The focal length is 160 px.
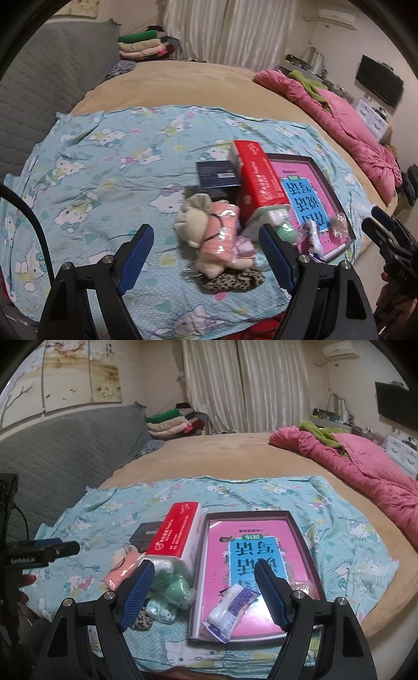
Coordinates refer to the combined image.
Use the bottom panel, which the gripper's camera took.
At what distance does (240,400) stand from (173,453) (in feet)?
6.610

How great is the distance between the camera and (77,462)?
2.304ft

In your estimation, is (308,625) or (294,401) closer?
(308,625)

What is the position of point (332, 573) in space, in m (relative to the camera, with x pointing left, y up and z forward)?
(-0.265, -0.114, 0.245)

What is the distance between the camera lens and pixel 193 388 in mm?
2018

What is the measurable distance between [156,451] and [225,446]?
598 mm

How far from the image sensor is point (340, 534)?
0.319 meters

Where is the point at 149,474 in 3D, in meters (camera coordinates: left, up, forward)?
(0.308, 0.239, 0.818)

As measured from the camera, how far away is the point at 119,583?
0.799 feet

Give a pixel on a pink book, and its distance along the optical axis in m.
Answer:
(251, 559), 0.318 m

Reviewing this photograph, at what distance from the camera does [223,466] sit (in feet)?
2.543

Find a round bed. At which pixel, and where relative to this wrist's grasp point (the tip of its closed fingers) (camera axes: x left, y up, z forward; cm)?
(222, 452), offset (-10.5, 47.2, 86.3)

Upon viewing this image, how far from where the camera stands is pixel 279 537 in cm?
35.7

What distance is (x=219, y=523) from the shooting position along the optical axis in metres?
0.415

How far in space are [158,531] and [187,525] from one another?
0.060 m

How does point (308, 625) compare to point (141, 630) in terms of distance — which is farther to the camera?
point (141, 630)

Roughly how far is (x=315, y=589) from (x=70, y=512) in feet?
3.016

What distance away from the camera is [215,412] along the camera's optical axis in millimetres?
2316

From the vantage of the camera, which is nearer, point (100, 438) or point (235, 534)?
point (235, 534)
